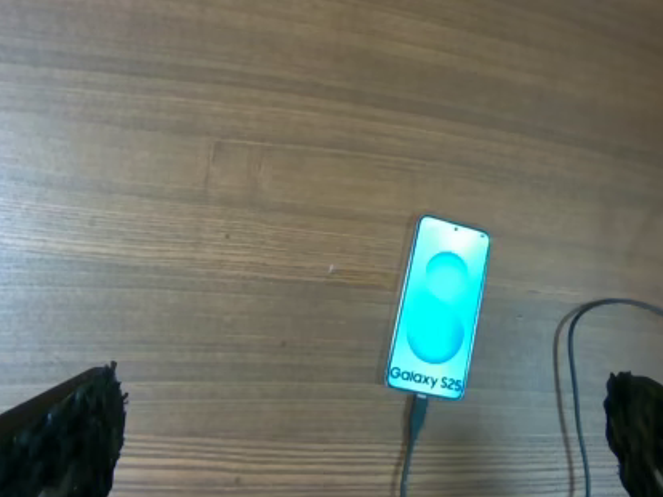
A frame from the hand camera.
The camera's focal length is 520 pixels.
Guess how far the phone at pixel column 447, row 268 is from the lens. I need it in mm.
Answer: 447 millimeters
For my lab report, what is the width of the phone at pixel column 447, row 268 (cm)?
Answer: 7.0 centimeters
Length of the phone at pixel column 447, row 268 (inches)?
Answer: 5.7 inches
